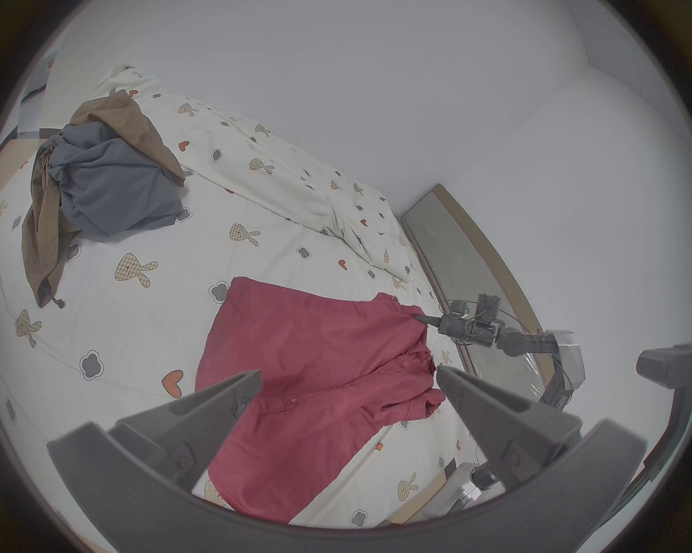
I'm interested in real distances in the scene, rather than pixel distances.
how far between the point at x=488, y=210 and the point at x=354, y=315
1208 millimeters
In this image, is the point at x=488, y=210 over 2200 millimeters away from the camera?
nope
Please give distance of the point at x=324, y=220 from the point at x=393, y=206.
892 millimeters
